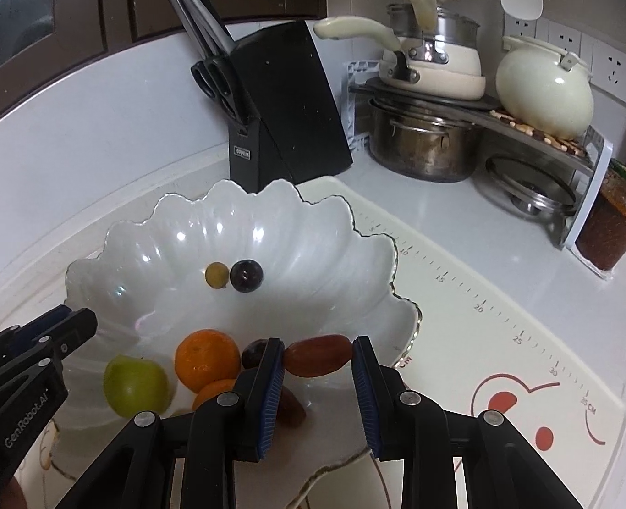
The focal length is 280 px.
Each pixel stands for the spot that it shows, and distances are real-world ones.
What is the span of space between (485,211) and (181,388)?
414mm

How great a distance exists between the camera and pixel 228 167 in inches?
15.97

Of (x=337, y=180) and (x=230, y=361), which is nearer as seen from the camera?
(x=230, y=361)

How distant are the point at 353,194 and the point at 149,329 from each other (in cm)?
29.0

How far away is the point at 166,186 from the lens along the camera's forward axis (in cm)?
35.7

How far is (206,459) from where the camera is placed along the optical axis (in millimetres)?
49

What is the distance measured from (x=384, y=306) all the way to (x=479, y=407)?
4.34 inches

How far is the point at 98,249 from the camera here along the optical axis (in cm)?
32.0

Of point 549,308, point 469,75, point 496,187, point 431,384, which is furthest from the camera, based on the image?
point 496,187

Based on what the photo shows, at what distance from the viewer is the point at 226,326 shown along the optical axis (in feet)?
0.720

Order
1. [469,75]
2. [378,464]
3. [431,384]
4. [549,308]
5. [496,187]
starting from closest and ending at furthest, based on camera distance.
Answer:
[378,464], [431,384], [549,308], [469,75], [496,187]

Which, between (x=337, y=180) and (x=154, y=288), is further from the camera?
(x=337, y=180)

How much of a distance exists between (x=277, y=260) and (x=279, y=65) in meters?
0.213

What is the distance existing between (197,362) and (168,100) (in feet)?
1.099

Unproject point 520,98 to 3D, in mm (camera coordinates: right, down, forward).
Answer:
(272, -212, 256)

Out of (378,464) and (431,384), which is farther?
(431,384)

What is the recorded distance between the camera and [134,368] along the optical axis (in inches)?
5.58

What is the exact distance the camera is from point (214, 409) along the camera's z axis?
0.223 feet

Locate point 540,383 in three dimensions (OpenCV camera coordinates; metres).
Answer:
(0.191, 0.104, 0.160)

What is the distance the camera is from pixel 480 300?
0.760 ft

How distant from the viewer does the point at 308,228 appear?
24.6 centimetres

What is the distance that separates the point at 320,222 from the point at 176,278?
0.149 metres

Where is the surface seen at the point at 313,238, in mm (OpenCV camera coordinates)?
(1, -14, 243)
